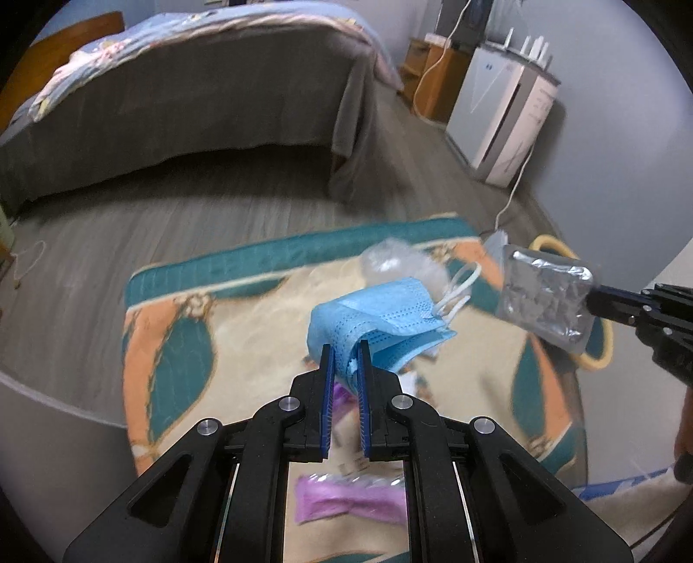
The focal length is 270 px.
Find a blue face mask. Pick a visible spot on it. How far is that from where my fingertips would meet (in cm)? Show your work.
Where the fingertips would meet: at (346, 355), depth ≈ 13.1 cm
Blue face mask: at (395, 315), depth ≈ 13.2 cm
Ahead = object depth - fingertip depth = 13.2 - 13.1 = 0.1 cm
Right of the fingertips ≈ 2.5 cm
Down from the fingertips ≈ -2.0 cm
Distance = sqrt(ahead^2 + right^2 + down^2) = sqrt(0.1^2 + 2.5^2 + (-2.0)^2) = 3.2 cm
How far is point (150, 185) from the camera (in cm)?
67.9
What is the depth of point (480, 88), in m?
0.780
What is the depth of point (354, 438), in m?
0.223
